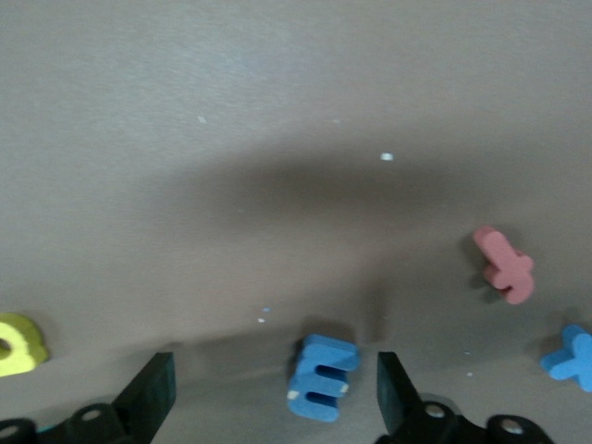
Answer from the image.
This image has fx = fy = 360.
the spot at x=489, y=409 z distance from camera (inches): 6
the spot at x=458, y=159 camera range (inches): 5
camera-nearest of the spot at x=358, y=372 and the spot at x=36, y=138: spot at x=36, y=138
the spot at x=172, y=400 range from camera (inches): 6
